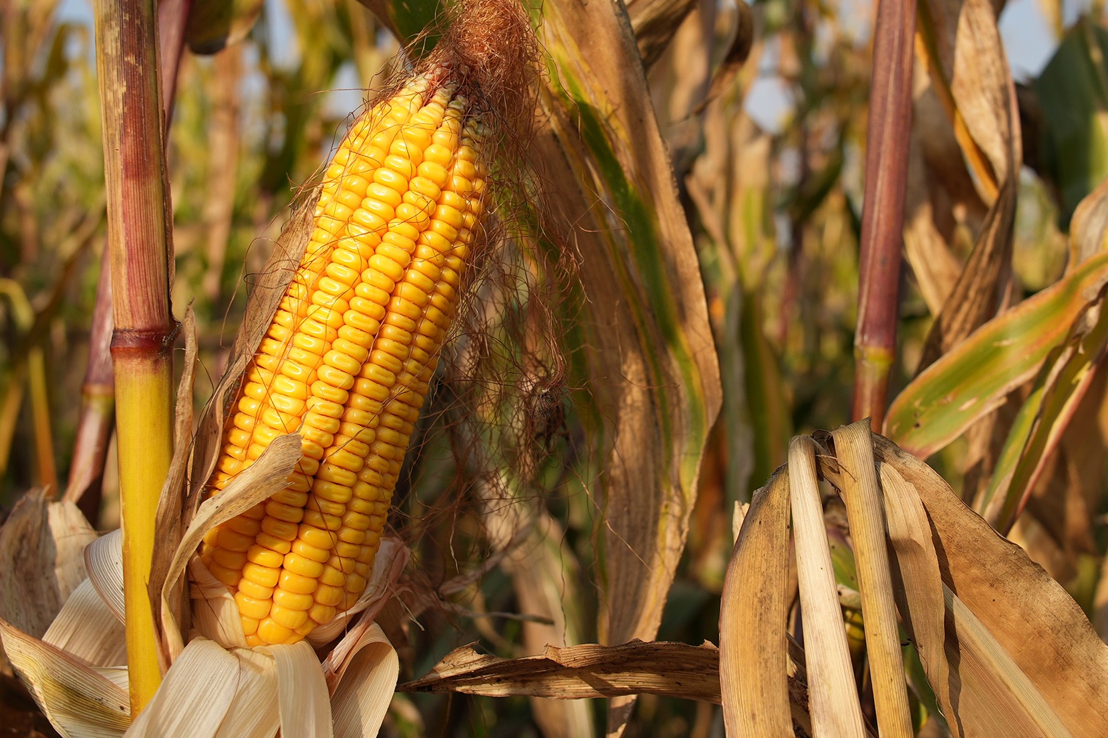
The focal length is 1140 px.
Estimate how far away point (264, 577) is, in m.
0.310
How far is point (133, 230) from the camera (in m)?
0.288
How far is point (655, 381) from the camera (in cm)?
39.8
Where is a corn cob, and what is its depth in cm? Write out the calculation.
Location: (353, 356)
Endpoints: (262, 640), (445, 67)
Size in pixels = √((445 − 262)² + (640 − 67)²) = 602 px
Physical size ≈ 16.5 cm
Depth = focal length × physical size / size in pixels = 1140 × 16.5 / 602 = 31.2 cm
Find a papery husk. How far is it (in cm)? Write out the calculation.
Location: (209, 664)
Endpoints: (1, 619), (389, 699)
Size in pixels = √((389 − 1)² + (699 − 619)²) = 396 px
Physical size ≈ 10.8 cm
Depth = focal length × physical size / size in pixels = 1140 × 10.8 / 396 = 31.1 cm
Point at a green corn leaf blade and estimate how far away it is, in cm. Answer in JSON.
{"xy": [1006, 352], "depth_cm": 38.9}
